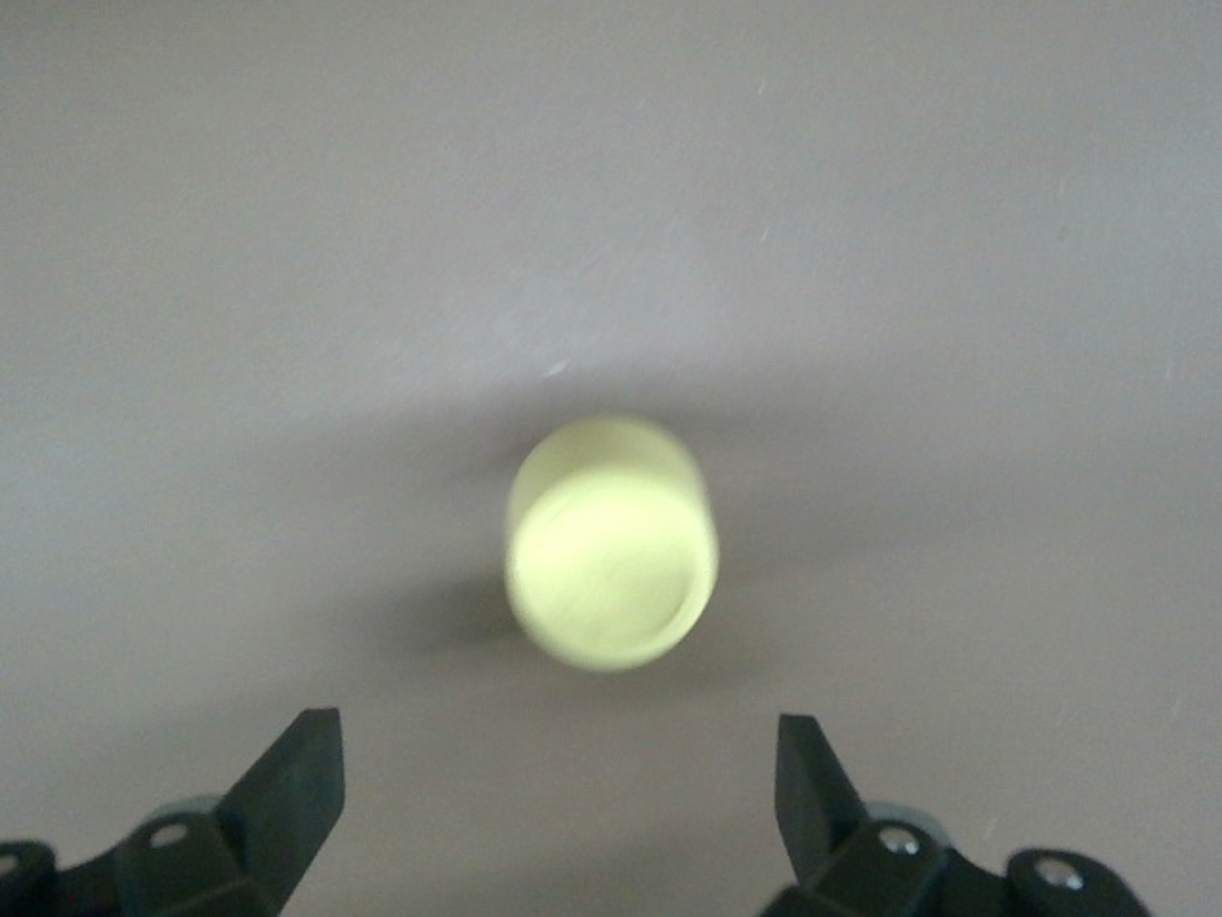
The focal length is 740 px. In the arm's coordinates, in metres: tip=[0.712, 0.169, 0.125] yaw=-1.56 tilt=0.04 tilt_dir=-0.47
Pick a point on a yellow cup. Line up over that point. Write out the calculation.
Yellow cup: at (613, 535)
Spot straight below the gripper: (572, 663)
Gap right in the image ≈ 0.012 m
Gap up in the image ≈ 0.037 m
Image right, in the arm's axes = (cos(yaw), sin(yaw)) = (cos(-1.56), sin(-1.56)) = (0.011, -1.000)
Image up, in the arm's axes = (-sin(yaw), cos(yaw)) = (1.000, 0.011)
Move = gap right · image right + gap up · image up = 0.012 · (0.011, -1.000) + 0.037 · (1.000, 0.011) = (0.037, -0.012) m
Goal = tip + move = (0.712, 0.169) + (0.037, -0.012) = (0.749, 0.157) m
Length of the move = √(0.037² + (-0.012)²) = 0.039 m
Lined up to begin with (within 0.02 m)? 0.039 ≥ 0.02, so no
